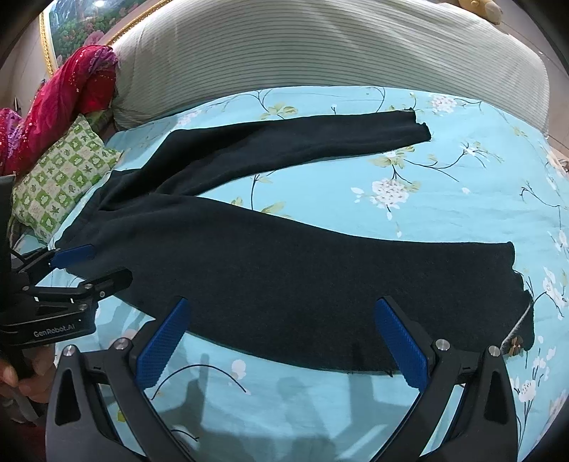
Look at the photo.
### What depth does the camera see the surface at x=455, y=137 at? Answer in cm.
25.2 cm.

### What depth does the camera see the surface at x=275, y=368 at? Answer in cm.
11.9 cm.

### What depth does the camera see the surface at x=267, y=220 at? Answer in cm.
19.6 cm.

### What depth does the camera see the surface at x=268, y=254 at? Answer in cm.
17.4 cm.

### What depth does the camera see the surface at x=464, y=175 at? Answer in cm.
20.3 cm.

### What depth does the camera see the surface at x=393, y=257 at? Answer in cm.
15.4 cm.

